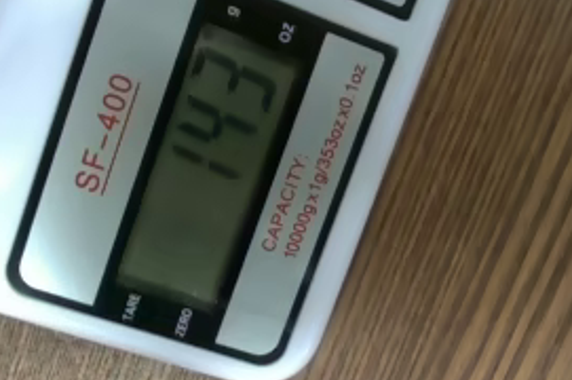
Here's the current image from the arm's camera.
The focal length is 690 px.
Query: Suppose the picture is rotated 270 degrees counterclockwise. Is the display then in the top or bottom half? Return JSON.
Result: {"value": "top"}
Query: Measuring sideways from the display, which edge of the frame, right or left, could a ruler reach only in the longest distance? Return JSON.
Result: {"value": "right"}
